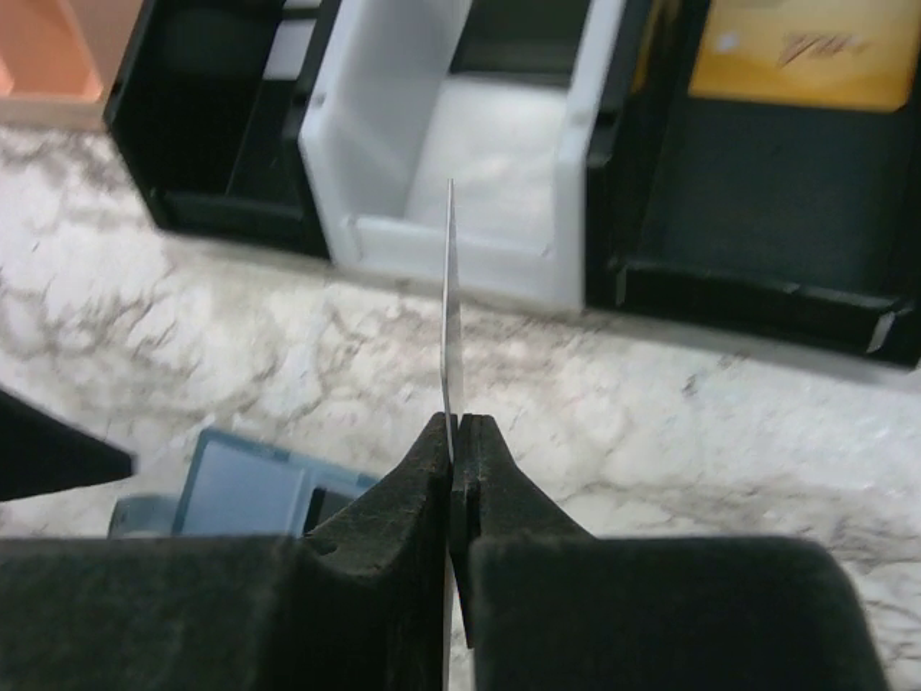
If a robot used the gold card located at (797,43)'s position as its estimate of where the black card located at (517,35) is, which way would that estimate be off in the image, right or left?
Answer: right
After turning the printed photo 180 degrees, which side of the black card located at (517,35) is the gold card located at (797,43) on, right or left?
Answer: left
